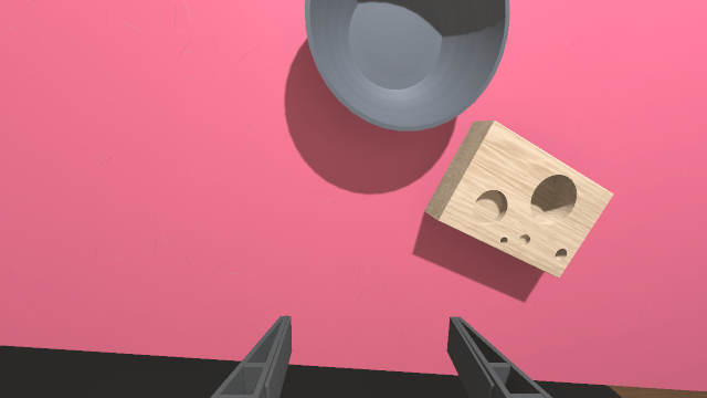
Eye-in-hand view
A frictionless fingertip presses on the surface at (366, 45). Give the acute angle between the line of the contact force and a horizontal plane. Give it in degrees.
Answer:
90°
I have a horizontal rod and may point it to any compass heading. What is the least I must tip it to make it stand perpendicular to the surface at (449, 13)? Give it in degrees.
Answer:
54°
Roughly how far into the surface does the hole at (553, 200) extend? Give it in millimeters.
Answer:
21 millimetres
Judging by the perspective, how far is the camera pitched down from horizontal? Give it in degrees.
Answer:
74°
